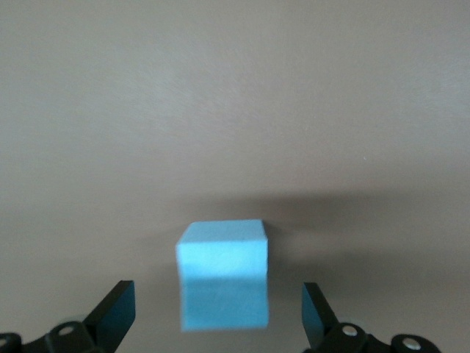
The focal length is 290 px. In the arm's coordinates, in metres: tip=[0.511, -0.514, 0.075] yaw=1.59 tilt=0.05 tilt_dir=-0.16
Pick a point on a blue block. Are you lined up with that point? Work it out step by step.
Blue block: pixel (221, 254)
Where the gripper would land: (220, 277)
Error right in the picture ≈ 0.001 m
Error up in the picture ≈ 0.015 m
Picture right, in the arm's axes = (cos(yaw), sin(yaw)) = (cos(1.59), sin(1.59)) = (-0.019, 1.000)
Picture up, in the arm's axes = (-sin(yaw), cos(yaw)) = (-1.000, -0.019)
Move = error right × picture right + error up × picture up = 0.001 × (-0.019, 1.000) + 0.015 × (-1.000, -0.019) = (-0.015, 0.001) m
Goal = tip + move = (0.511, -0.514) + (-0.015, 0.001) = (0.496, -0.513) m
Distance to move = √((-0.015)² + 0.001²) = 0.015 m
Lined up (within 0.02 m)? 0.015 < 0.02, so yes
